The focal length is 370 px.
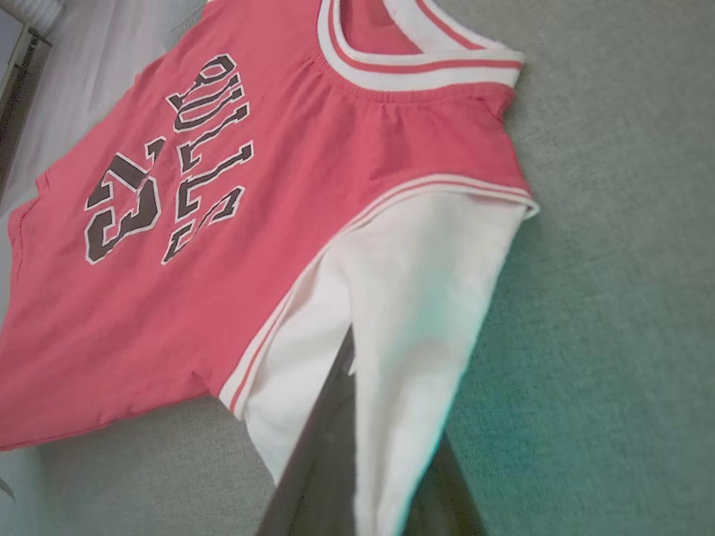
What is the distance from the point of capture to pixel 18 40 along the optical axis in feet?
7.24

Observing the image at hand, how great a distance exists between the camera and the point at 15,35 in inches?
86.19

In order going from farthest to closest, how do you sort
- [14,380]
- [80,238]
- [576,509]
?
1. [80,238]
2. [14,380]
3. [576,509]

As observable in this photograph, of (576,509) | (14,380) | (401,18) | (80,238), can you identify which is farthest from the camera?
(80,238)

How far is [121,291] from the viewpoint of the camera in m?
0.24

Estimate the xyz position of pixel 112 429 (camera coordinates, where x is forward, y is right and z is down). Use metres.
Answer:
(0.227, -0.156, 0.103)

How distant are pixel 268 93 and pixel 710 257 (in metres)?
0.23

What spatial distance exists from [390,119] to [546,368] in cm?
13.1

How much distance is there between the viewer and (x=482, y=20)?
180mm

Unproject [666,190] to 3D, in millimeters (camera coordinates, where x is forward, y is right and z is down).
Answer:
(124, 108, -27)

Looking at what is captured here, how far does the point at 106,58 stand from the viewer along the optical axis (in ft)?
5.64

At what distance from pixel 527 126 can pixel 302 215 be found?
0.11 m

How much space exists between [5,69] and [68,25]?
1.754 ft

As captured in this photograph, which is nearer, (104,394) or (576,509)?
(576,509)

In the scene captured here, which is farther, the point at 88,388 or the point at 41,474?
the point at 41,474

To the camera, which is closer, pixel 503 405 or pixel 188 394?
pixel 503 405

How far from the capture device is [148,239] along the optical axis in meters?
0.24

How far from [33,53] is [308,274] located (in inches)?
142.84

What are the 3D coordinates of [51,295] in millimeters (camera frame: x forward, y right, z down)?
(275, -229, 20)

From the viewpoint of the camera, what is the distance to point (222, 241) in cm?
20.3

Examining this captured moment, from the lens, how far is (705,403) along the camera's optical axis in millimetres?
103

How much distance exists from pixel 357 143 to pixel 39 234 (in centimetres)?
33.6

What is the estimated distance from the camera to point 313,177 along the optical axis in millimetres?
190
